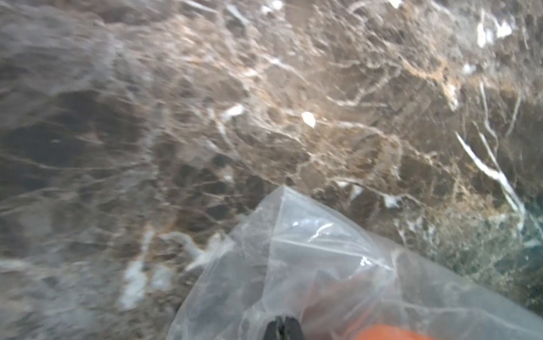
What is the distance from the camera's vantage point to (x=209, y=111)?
4.46 inches

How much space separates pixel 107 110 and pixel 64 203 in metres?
0.03

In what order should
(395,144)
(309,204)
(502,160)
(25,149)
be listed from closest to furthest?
(25,149) → (309,204) → (395,144) → (502,160)

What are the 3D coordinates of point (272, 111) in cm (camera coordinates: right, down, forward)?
(0.0, -2.5, 12.3)

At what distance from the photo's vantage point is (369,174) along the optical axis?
0.14 metres

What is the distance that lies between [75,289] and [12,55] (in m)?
0.08

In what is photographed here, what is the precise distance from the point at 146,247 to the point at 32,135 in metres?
0.05

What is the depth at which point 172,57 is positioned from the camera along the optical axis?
0.365 feet

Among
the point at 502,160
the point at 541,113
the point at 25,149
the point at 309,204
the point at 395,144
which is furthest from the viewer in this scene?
the point at 541,113

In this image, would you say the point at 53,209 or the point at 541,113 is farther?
the point at 541,113

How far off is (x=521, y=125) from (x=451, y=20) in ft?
0.29

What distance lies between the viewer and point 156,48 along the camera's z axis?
4.32 inches

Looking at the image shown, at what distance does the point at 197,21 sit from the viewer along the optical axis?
11.7 centimetres

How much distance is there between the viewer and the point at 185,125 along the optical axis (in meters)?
0.11

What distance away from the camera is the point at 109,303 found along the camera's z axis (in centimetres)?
9.2

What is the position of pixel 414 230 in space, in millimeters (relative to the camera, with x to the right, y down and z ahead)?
(80, 32, 142)

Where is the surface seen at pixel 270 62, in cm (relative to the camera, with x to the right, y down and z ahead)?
(0.0, -4.7, 12.6)

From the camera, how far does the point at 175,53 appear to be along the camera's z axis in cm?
11.2

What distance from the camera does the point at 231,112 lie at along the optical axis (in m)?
0.12

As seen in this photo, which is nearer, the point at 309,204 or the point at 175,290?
the point at 175,290

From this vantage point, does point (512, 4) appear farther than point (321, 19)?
Yes

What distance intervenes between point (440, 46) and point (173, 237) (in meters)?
0.19

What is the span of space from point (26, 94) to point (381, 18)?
0.17 metres
